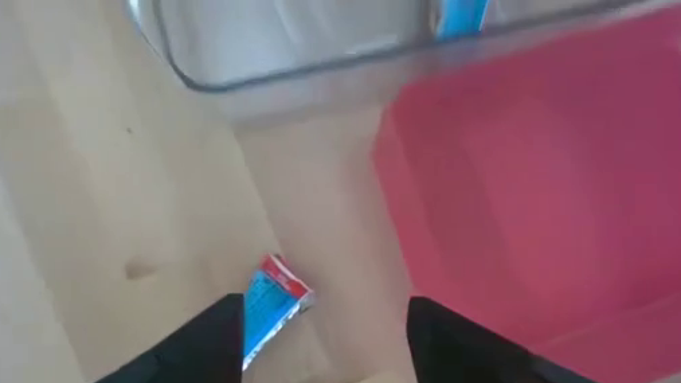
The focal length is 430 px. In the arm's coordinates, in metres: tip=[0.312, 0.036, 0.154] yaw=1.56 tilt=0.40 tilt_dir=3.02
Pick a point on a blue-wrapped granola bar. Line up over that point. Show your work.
Blue-wrapped granola bar: at (269, 308)
Going straight down, the gripper lands at: (297, 281)
Offset right in the image ≈ -0.017 m
Offset up in the image ≈ -0.015 m
Image right, in the arm's axes = (cos(yaw), sin(yaw)) = (cos(1.56), sin(1.56)) = (0.011, 1.000)
Image up, in the arm's axes = (-sin(yaw), cos(yaw)) = (-1.000, 0.011)
Move = offset right × image right + offset up × image up = -0.017 × (0.011, 1.000) + (-0.015) × (-1.000, 0.011) = (0.015, -0.017) m
Goal = tip + move = (0.312, 0.036) + (0.015, -0.017) = (0.327, 0.019) m
Length of the move = √(0.015² + (-0.017)²) = 0.023 m
Already lined up (within 0.02 m)? 0.023 ≥ 0.02, so no
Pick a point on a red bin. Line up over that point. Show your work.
Red bin: at (547, 202)
Going straight down, the gripper lands at: (297, 281)
Offset right in the image ≈ 0.160 m
Offset up in the image ≈ 0.049 m
Image right, in the arm's axes = (cos(yaw), sin(yaw)) = (cos(1.56), sin(1.56)) = (0.011, 1.000)
Image up, in the arm's axes = (-sin(yaw), cos(yaw)) = (-1.000, 0.011)
Move = offset right × image right + offset up × image up = 0.160 × (0.011, 1.000) + 0.049 × (-1.000, 0.011) = (-0.047, 0.161) m
Goal = tip + move = (0.312, 0.036) + (-0.047, 0.161) = (0.265, 0.197) m
Length of the move = √((-0.047)² + 0.161²) = 0.168 m
Already lined up (within 0.02 m)? 0.168 ≥ 0.02, so no
